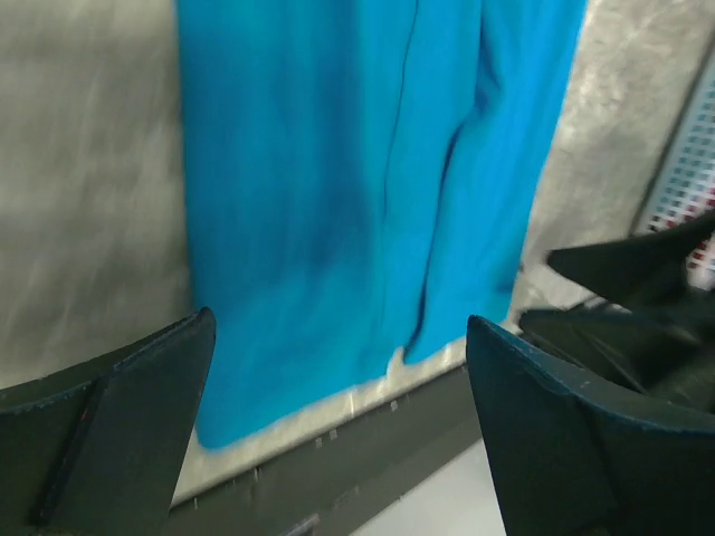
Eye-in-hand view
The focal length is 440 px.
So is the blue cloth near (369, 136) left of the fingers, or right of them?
Hmm, right.
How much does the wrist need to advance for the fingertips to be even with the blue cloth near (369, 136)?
Close to 8.1 cm.
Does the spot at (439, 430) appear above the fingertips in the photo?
No.
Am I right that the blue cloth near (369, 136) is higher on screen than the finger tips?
Yes.
